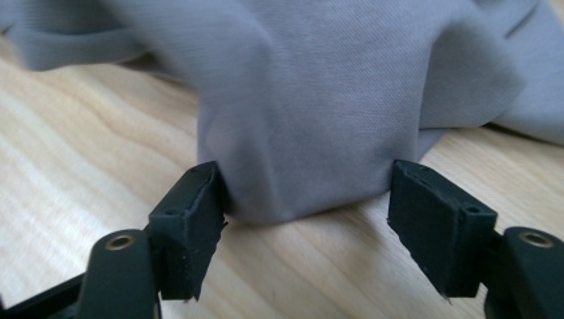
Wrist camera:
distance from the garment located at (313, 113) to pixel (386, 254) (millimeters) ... 66
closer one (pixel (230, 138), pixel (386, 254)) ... pixel (230, 138)
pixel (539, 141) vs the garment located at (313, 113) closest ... garment located at (313, 113)
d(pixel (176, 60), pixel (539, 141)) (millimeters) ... 161
